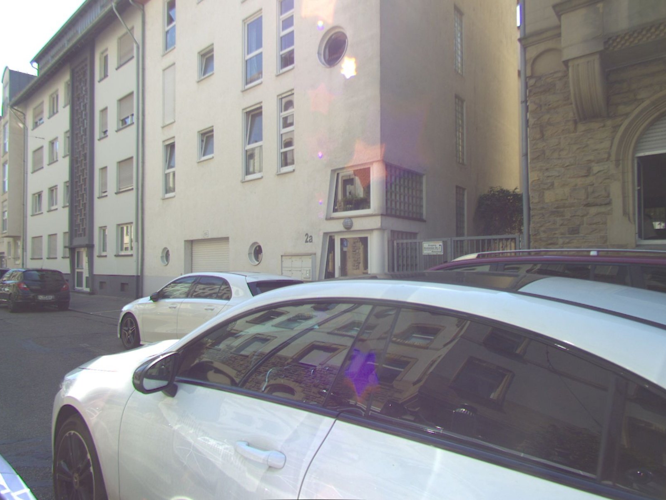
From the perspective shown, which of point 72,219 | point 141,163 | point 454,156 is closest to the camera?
point 454,156

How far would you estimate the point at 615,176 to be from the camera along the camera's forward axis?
22.3 feet

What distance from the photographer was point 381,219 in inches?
373

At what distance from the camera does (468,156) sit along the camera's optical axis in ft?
44.3

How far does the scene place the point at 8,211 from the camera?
28.1m

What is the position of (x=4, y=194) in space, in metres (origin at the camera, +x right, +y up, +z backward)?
(-24.35, 3.98, -29.81)

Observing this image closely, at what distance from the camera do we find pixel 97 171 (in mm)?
20095

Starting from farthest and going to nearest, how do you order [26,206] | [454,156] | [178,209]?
[26,206] → [178,209] → [454,156]

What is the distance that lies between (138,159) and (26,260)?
16.8 metres

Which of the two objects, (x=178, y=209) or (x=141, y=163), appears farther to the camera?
(x=141, y=163)

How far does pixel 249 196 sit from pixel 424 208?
517 centimetres

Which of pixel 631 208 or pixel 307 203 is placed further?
pixel 307 203

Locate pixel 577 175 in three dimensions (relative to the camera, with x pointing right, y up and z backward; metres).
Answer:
(4.08, 1.20, -7.11)

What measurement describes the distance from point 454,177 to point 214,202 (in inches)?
302

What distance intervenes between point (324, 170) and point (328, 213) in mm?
1082

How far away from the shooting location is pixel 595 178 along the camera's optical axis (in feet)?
22.8

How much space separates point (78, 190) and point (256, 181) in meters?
14.4

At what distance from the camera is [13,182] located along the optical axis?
2830cm

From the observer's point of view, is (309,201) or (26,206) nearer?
(309,201)

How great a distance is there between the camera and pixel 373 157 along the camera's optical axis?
964 cm

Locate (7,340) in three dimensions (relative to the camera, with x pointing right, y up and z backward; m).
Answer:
(-6.51, -1.76, -8.06)

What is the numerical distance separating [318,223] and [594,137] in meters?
6.05

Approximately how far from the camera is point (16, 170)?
1121 inches
